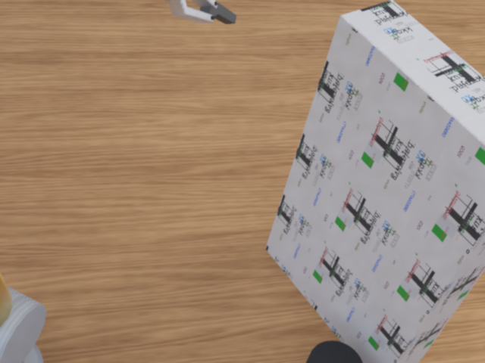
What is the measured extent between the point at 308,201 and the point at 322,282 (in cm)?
8.5

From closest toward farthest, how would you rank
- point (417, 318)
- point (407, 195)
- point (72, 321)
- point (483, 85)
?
point (483, 85)
point (407, 195)
point (417, 318)
point (72, 321)

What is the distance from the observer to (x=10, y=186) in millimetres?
787

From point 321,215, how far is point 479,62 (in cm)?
52.4

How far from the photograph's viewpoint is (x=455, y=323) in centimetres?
76.7

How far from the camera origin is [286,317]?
73.7 centimetres

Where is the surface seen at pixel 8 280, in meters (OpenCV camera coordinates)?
(-0.222, 0.094, 0.712)

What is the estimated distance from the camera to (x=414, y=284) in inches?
23.87

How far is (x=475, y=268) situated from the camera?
0.59 meters

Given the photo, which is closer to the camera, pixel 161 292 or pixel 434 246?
pixel 434 246

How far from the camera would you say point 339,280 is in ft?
2.28

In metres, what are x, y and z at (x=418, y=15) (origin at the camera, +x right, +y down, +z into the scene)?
(0.267, -0.252, 1.136)

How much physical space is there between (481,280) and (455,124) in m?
0.35

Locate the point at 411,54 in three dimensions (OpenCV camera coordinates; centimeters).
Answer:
(12.4, -9.3, 54.9)

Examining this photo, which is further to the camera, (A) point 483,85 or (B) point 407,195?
(B) point 407,195

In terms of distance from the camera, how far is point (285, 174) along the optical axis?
86.6 centimetres

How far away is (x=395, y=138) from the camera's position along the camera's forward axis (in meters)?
0.56

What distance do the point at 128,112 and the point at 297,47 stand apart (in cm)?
27.4

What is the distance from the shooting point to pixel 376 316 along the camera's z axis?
665 millimetres

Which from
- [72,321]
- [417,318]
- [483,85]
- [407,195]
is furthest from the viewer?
[72,321]

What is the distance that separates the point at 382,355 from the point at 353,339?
3.8 centimetres

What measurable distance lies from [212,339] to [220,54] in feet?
1.41
